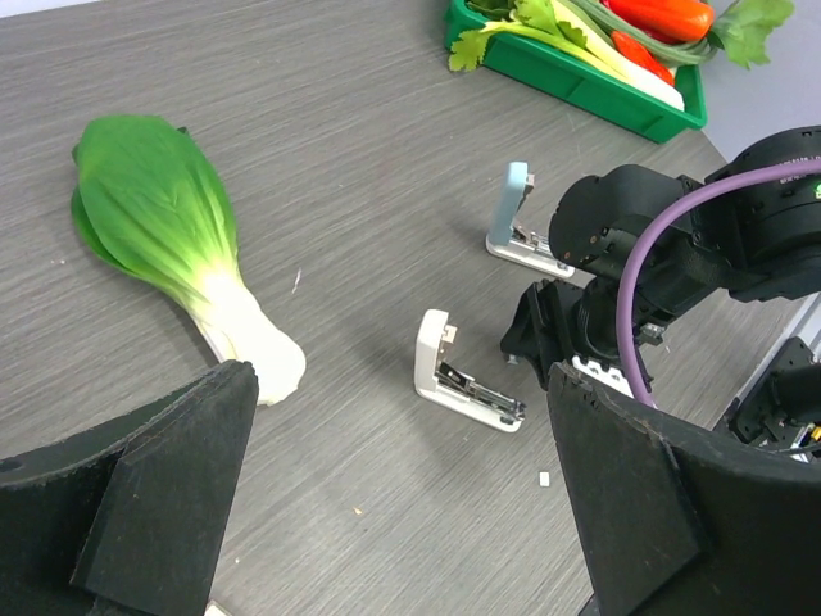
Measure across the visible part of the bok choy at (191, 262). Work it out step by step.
True size ≈ 23.7 cm
Opposite edges: (89, 125), (290, 393)
Size in pixels = √((290 − 89)² + (393 − 125)²) = 335 px
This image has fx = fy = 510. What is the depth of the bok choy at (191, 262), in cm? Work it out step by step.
Depth = focal length × true size ÷ size in pixels = 510 × 23.7 ÷ 335 = 36.1 cm
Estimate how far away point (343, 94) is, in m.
0.532
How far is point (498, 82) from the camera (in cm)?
62.8
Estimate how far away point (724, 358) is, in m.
0.602
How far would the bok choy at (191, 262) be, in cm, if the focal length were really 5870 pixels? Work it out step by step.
Depth = focal length × true size ÷ size in pixels = 5870 × 23.7 ÷ 335 = 415.3 cm
